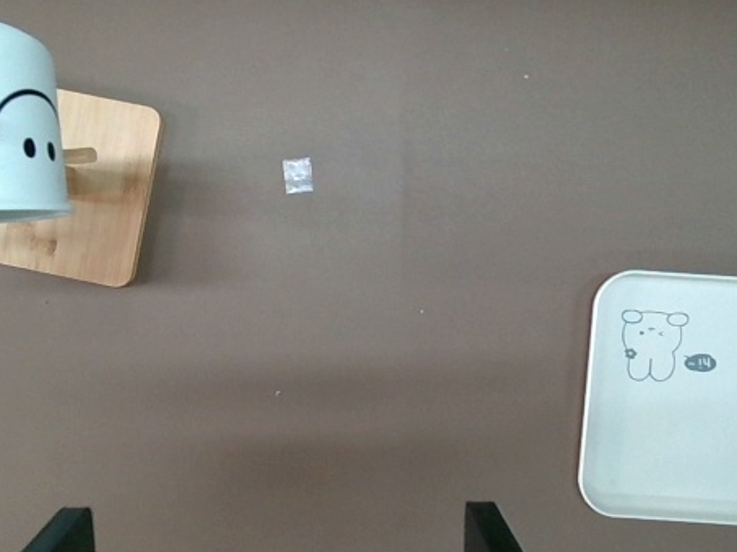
Camera distance of point (531, 289)?
564 mm
What distance is point (575, 505) from the camera at?
575 mm
What's the camera depth reading for point (393, 116)?
551 mm
Please tell me the depth of point (697, 513) as seen from the camera.
575 mm
Could you work out the distance between point (575, 505) and point (43, 171)?
513 mm
How far is point (643, 463) from where the picture was taken?
573 mm
what is distance of point (732, 429) to the camera
577 mm
What's the distance from my viewpoint to point (43, 171)?
289 mm
